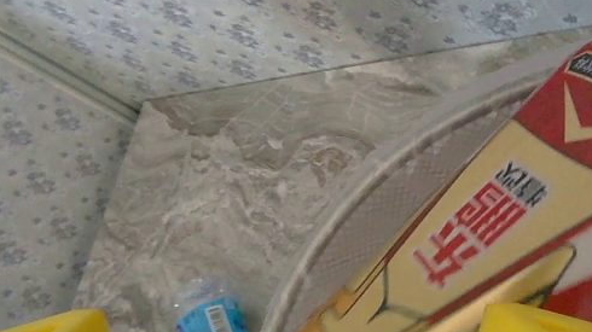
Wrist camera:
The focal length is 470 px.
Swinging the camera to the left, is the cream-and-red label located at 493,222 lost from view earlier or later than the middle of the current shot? Earlier.
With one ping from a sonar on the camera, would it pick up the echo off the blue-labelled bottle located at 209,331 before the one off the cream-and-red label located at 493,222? No.
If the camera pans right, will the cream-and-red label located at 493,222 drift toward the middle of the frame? Yes.
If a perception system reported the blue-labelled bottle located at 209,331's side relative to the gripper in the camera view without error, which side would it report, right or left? Left.
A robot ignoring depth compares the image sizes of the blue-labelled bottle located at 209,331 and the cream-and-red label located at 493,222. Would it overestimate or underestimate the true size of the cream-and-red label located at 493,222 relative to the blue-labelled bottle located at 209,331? Overestimate.
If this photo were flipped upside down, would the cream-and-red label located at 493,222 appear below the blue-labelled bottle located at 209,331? Yes.
